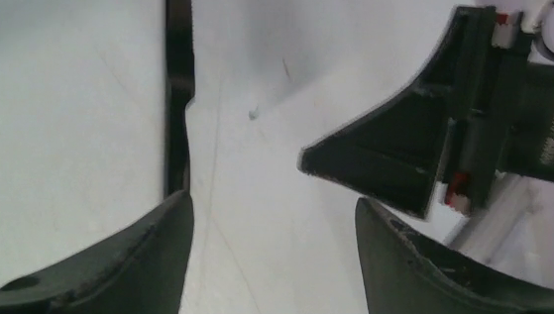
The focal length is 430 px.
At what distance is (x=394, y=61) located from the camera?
0.42m

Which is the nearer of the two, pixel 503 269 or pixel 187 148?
pixel 187 148

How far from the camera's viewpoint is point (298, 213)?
346 millimetres

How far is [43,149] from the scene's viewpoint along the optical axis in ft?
0.74

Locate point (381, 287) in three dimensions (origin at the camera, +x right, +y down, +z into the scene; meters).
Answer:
(0.028, 0.035, 0.113)

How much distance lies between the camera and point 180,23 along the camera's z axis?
0.893 feet

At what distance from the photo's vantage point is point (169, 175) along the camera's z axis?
272mm

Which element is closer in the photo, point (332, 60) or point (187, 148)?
point (187, 148)

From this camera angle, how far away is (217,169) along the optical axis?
295mm

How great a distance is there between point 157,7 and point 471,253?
1.546 ft

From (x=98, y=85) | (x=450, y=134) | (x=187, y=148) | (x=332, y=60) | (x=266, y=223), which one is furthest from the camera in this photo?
(x=332, y=60)

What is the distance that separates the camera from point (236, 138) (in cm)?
30.4

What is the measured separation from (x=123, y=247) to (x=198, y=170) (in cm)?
19.0

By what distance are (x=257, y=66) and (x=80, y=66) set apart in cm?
12.3

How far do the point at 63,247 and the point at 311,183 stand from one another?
191mm

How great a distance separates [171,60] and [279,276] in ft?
0.60

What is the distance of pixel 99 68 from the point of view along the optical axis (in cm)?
24.1

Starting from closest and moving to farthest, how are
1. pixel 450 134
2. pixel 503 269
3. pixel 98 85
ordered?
pixel 450 134 < pixel 98 85 < pixel 503 269

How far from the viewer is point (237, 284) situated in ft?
1.02

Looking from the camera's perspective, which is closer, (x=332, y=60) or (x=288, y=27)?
(x=288, y=27)

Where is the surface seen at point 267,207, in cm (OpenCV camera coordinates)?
(-0.8, 3.9, 32.5)

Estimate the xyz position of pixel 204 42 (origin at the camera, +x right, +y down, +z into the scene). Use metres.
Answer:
(-0.048, -0.077, 0.284)

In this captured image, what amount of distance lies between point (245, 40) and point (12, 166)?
169mm
